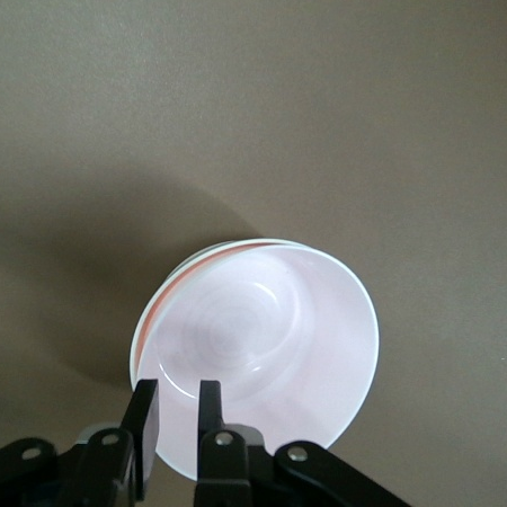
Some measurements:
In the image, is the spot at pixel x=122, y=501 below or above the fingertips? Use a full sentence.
In the image, the spot at pixel x=122, y=501 is below the fingertips.

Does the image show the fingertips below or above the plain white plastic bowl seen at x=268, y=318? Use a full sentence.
In the image, the fingertips are below the plain white plastic bowl seen at x=268, y=318.

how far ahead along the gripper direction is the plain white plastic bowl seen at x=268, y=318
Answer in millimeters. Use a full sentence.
Depth-wise, along the approach, the plain white plastic bowl seen at x=268, y=318 lies in front of the fingers by 74 mm.

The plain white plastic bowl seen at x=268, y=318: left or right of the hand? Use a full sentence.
In the photo, the plain white plastic bowl seen at x=268, y=318 is found to the right of the gripper.

